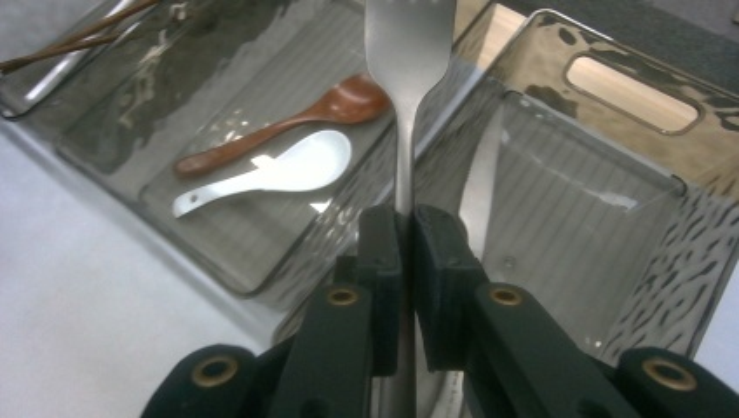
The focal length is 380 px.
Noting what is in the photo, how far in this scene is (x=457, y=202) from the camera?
0.274m

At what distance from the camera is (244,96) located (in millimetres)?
314

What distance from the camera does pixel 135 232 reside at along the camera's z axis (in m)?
0.273

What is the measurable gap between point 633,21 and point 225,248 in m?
1.617

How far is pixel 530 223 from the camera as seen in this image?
267 mm

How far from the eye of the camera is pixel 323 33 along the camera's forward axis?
0.336 m

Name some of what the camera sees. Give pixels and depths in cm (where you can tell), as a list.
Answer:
- table knife (480, 187): 27.8 cm
- metal fork (406, 53)

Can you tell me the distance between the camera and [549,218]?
0.880 feet

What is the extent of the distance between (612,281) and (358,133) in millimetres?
207

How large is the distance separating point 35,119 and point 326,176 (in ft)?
0.583

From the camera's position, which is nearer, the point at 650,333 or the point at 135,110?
the point at 650,333

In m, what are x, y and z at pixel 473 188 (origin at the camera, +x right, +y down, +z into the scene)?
(0.076, -0.015, 0.278)

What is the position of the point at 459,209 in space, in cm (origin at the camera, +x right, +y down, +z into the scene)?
(6.5, 0.1, 27.2)

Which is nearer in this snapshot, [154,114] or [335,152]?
[335,152]

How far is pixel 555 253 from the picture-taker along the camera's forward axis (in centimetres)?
25.9

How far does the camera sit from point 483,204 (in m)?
0.273

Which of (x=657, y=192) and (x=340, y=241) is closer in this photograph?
(x=340, y=241)

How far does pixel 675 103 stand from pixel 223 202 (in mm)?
309
